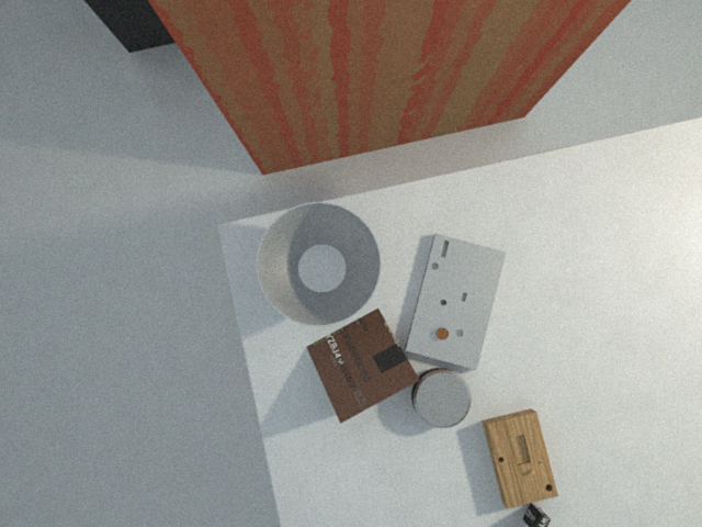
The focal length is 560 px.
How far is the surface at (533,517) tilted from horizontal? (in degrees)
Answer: 89 deg
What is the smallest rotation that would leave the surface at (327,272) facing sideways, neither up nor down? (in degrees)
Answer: 90 deg
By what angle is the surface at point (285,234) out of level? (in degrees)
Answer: 62 deg
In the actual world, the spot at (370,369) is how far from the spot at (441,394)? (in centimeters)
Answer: 11.1cm
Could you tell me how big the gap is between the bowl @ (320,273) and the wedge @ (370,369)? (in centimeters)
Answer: 4.7cm
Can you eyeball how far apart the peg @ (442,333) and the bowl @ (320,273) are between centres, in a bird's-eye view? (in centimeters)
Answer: 20.7cm
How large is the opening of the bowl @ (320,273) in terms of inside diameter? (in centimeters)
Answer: 16.9cm
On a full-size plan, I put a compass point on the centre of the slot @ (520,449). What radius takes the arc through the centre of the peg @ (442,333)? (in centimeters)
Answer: 20.1cm
